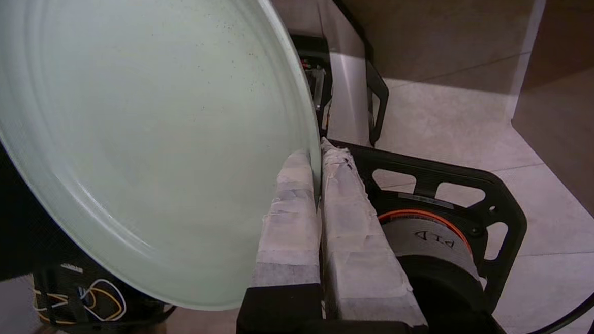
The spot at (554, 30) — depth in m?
The camera is 0.697m from the spot at (554, 30).
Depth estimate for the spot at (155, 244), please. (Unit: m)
0.211m, roughly.
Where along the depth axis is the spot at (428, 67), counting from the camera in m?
Close to 0.886m.
